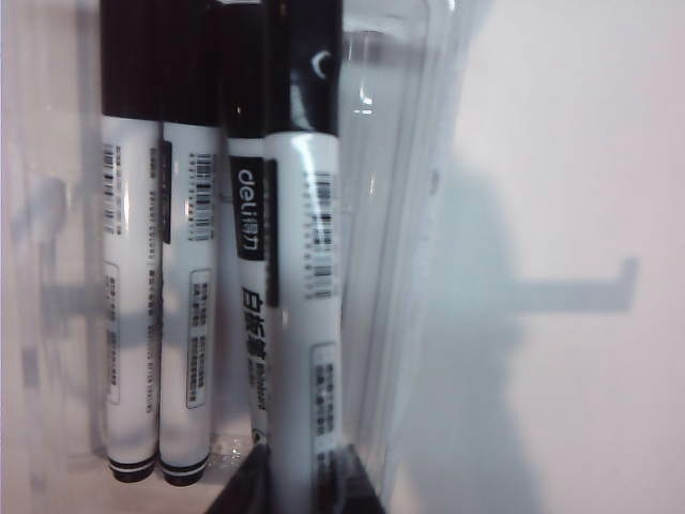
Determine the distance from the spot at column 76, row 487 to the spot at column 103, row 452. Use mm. Approx. 19 mm.
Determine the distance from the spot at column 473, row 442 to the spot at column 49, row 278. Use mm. Approx. 152 mm.
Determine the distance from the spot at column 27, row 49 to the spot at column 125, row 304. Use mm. Approx. 77 mm.
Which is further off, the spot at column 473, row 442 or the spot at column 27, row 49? The spot at column 473, row 442.
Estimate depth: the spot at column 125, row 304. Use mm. Approx. 141 mm.
